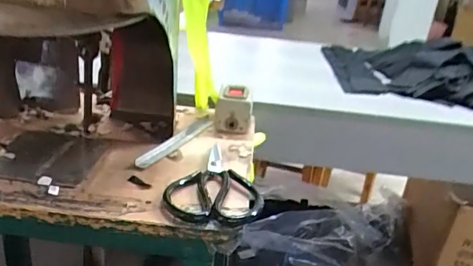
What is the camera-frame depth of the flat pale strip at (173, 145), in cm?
62.4
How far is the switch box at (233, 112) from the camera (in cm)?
67.3
